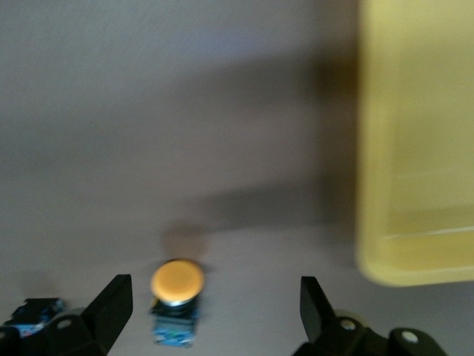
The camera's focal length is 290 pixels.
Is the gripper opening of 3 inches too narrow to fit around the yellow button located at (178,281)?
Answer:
No.
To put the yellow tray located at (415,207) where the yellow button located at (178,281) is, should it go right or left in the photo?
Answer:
Left.
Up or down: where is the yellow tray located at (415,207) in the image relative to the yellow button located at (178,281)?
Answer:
Up.
